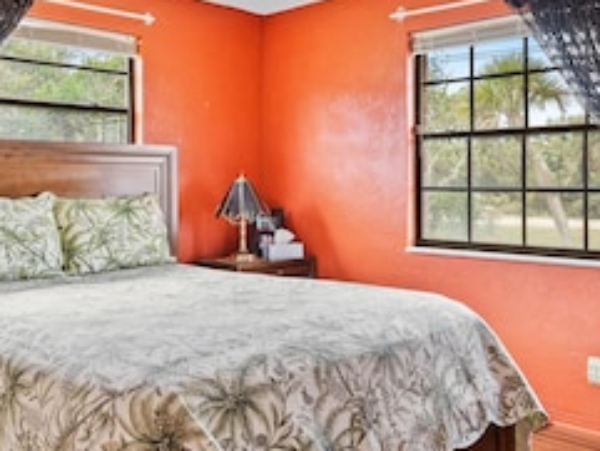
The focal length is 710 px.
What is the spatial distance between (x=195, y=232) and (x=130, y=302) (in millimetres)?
1880

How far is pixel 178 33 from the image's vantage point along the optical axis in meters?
4.29

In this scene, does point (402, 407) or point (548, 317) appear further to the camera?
point (548, 317)

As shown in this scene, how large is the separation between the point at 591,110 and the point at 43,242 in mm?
2563

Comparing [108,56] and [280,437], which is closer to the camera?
[280,437]

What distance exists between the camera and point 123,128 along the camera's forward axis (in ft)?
13.5

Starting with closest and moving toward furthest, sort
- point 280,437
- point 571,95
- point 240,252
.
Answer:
point 280,437
point 571,95
point 240,252

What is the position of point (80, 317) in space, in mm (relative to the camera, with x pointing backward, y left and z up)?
(-2365, 710, -287)

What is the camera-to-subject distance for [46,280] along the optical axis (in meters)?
3.15

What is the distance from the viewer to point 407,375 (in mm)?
2222

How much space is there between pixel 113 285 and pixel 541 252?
2091mm

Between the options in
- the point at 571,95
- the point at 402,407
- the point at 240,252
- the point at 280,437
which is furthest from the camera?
the point at 240,252

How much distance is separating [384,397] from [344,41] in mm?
2711

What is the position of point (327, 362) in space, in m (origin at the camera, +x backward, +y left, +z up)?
(-2.01, -0.08, -0.37)

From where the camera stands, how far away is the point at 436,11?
383 centimetres

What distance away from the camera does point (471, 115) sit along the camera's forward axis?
381 cm

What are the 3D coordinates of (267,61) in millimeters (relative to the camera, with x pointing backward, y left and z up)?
(-4809, 221, 1149)

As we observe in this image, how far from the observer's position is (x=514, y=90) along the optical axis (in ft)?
11.9

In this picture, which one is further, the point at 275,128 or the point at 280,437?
the point at 275,128

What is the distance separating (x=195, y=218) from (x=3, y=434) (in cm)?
263

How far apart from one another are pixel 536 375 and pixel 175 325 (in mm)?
2106

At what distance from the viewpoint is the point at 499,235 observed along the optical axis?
149 inches

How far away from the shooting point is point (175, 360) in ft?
6.16
